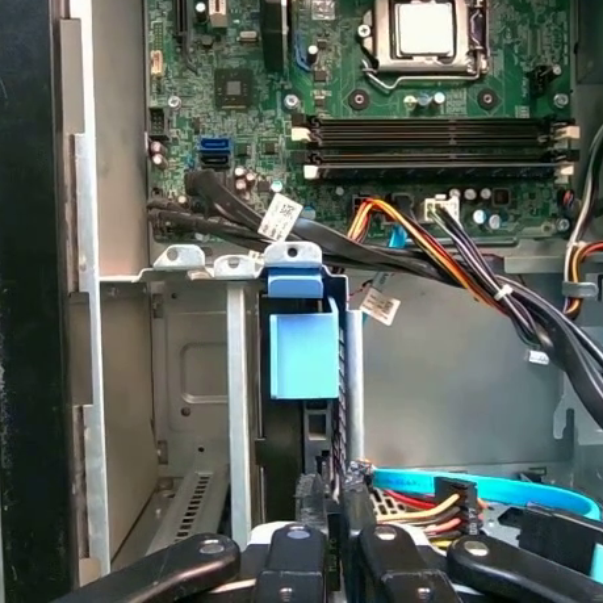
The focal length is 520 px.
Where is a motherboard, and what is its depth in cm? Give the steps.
Pixel: (327, 89)
Edge pixels: (149, 107), (572, 107)
Span in the image = 572 - 149 = 423 px
Actual span ≈ 24.4 cm
Depth = focal length × actual span / span in the image = 520 × 24.4 / 423 = 30.0 cm
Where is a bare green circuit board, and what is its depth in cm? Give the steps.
Pixel: (528, 1)
Edge pixels: (151, 107), (570, 107)
Span in the image = 570 - 151 = 419 px
Actual span ≈ 24.1 cm
Depth = focal length × actual span / span in the image = 520 × 24.1 / 419 = 29.9 cm
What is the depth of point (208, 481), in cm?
28.7
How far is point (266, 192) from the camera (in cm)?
29.5
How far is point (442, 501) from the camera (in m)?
0.174
